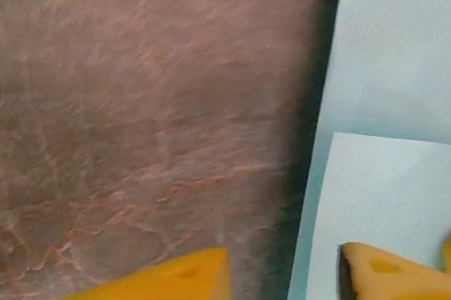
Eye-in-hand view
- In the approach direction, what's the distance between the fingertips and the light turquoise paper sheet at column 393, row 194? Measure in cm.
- approx. 4.5 centimetres
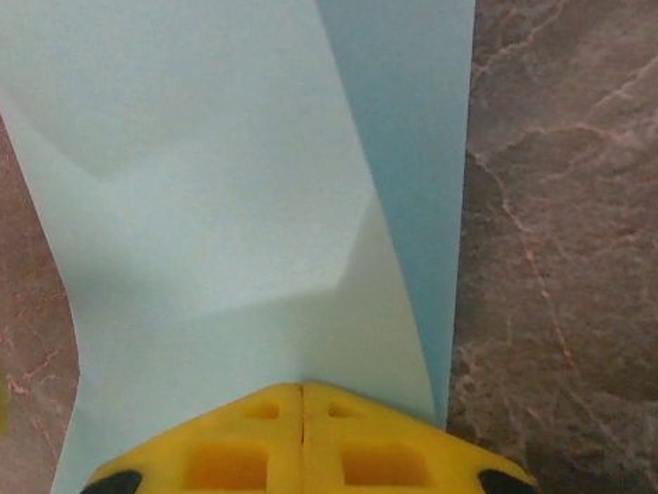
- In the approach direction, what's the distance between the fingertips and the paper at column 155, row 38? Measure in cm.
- approx. 2.4 centimetres
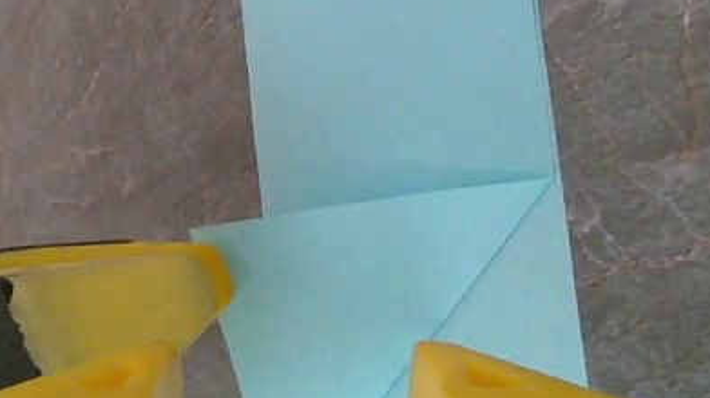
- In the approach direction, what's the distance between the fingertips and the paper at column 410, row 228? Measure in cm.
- approx. 7.5 centimetres
